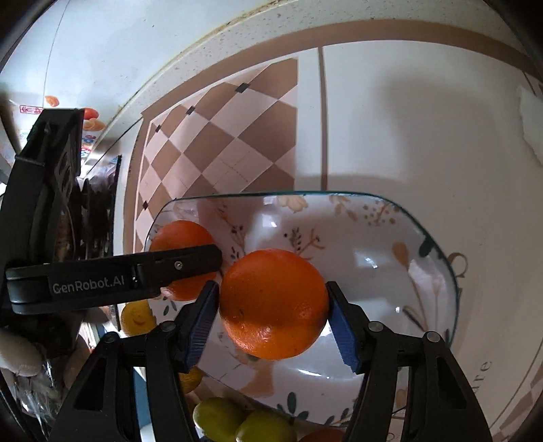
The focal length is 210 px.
Check whether the distance from the camera to point <336, 207> exceeds 7in.

nope

At what distance from the camera does point <198, 73> appear? Reply in plain English.

I'd estimate 8.4in.

Which is closer to where the photo was taken from, point <128, 130> or point <241, 201>? Reply in plain English.

Point <241, 201> is closest.

Which is closest to the camera between point <103, 216> and point <316, 372>? Reply in plain English.

Pretty sure it's point <316, 372>.

